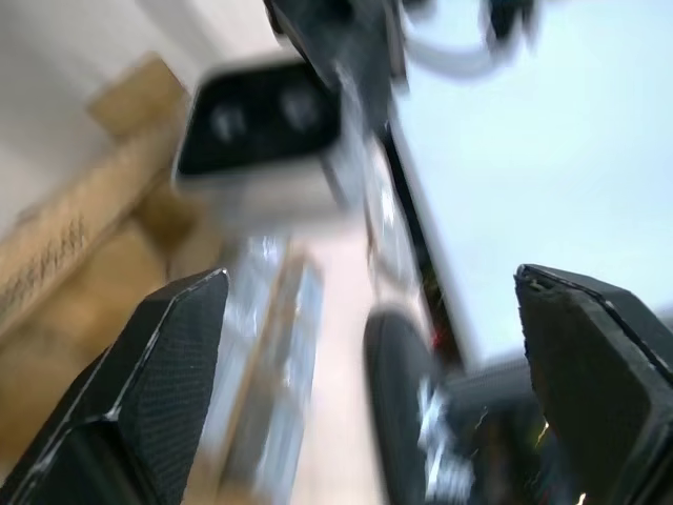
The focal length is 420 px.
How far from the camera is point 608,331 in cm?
6.6

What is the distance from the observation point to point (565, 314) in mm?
77

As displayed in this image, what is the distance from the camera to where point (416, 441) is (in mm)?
334

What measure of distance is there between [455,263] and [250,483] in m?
0.71

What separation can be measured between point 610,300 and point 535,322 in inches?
0.82

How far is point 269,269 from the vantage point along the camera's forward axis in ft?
0.70

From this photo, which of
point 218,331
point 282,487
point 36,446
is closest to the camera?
point 36,446

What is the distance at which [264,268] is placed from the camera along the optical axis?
207 mm

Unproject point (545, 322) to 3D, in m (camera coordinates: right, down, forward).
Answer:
(0.044, 0.014, 0.086)

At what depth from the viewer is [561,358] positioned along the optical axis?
78 mm

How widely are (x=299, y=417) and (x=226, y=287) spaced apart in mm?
109

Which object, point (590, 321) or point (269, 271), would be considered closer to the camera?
point (590, 321)

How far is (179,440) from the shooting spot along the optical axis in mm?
71

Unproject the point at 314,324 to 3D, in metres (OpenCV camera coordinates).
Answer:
(-0.010, 0.041, 0.239)

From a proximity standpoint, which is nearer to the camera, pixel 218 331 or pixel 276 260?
pixel 218 331

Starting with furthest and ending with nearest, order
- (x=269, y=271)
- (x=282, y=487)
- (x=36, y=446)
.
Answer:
(x=269, y=271) > (x=282, y=487) > (x=36, y=446)

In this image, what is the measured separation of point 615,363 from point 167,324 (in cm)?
7.1

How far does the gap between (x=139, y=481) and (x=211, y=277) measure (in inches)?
1.66

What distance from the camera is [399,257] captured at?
21.32 inches

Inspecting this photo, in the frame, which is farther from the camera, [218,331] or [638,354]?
[218,331]

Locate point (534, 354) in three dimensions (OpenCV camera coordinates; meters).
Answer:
(0.044, 0.022, 0.091)

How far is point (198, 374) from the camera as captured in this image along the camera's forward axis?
8.2cm

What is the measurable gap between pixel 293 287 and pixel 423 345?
0.26m
